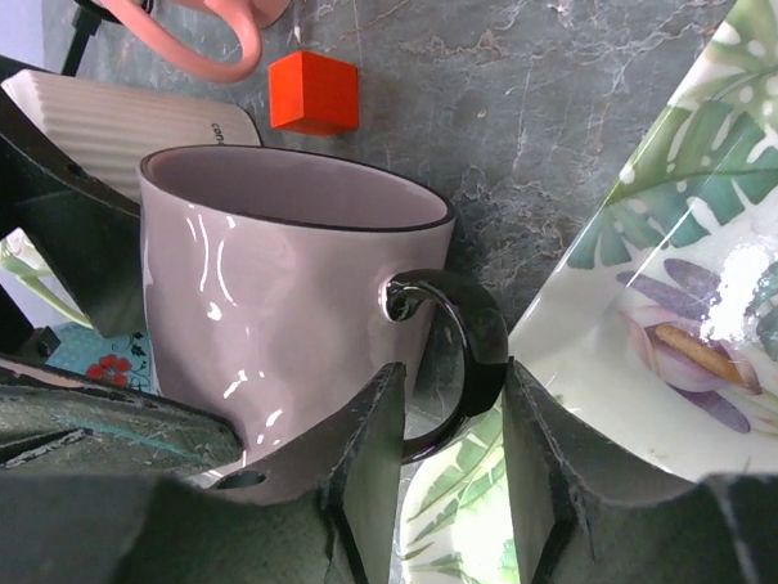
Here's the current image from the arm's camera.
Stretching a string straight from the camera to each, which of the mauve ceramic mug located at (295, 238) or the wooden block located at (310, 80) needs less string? the mauve ceramic mug
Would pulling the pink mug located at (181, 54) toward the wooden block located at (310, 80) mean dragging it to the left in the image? no
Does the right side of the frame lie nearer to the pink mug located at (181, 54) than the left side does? no
